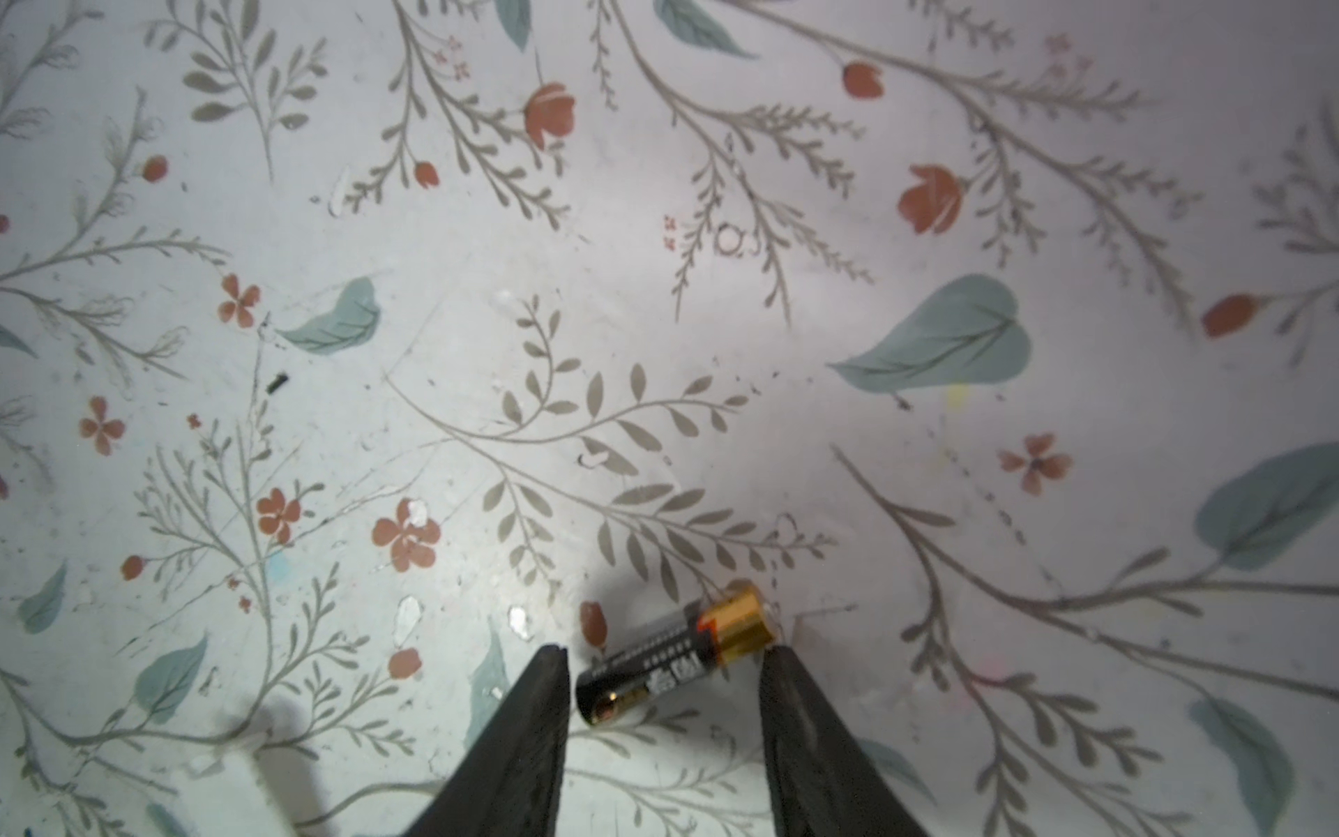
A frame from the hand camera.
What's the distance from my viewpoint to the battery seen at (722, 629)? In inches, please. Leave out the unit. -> 3.7
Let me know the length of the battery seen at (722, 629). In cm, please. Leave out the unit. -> 4.4
